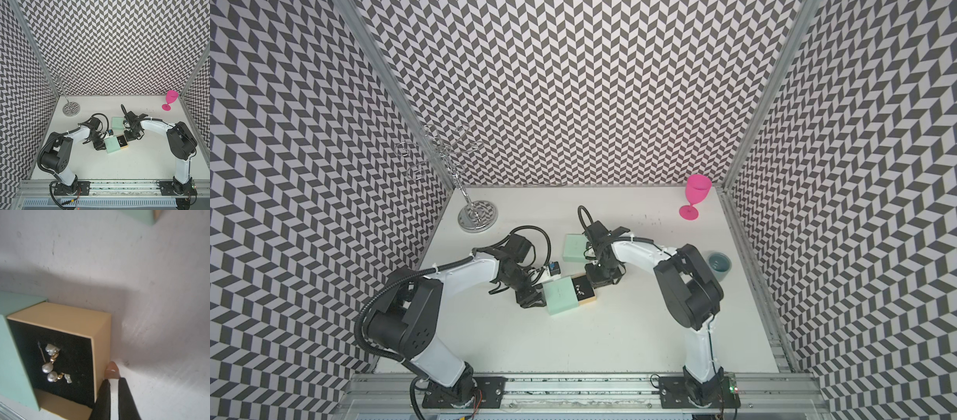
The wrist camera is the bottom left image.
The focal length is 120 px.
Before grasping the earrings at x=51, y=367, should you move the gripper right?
Nope.

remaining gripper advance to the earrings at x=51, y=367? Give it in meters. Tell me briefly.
Close to 0.019 meters.

